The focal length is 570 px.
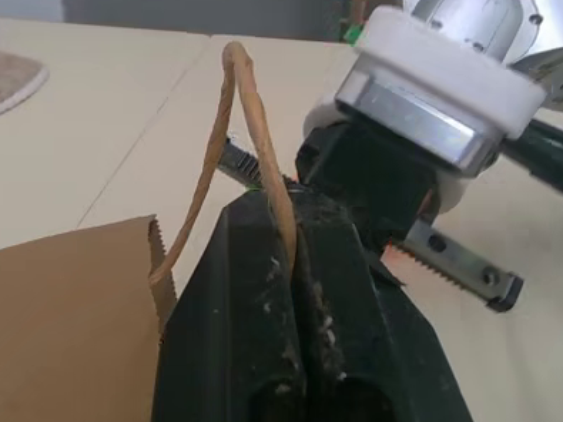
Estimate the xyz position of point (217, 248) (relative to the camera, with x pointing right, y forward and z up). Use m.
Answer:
(-0.008, 0.070, -0.005)

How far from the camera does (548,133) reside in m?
0.229

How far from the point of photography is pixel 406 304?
0.071 meters

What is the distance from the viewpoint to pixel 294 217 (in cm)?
7.4

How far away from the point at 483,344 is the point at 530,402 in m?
0.037

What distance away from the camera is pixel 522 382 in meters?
0.314

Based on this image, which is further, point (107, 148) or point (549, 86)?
point (107, 148)

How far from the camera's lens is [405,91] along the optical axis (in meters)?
0.157

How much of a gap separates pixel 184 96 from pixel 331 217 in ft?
1.589

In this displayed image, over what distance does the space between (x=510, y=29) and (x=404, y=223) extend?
0.308 ft

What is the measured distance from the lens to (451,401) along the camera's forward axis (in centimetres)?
6.2

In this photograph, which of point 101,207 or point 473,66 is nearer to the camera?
point 473,66

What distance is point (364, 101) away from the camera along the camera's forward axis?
15.7 centimetres

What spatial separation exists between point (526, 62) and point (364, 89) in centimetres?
10.2

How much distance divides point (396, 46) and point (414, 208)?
0.162 ft

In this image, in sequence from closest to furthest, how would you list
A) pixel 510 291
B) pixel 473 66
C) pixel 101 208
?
pixel 473 66 → pixel 510 291 → pixel 101 208

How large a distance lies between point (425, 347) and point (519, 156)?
0.180 meters

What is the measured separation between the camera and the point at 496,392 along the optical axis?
12.20 inches

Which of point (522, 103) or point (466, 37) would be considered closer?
point (522, 103)

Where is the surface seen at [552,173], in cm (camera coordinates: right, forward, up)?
(10.3, 22.3, 1.5)

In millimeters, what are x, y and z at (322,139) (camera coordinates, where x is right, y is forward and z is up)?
(13, 184, 23)

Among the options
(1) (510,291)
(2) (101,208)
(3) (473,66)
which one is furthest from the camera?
(2) (101,208)

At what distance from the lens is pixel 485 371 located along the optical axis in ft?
1.047
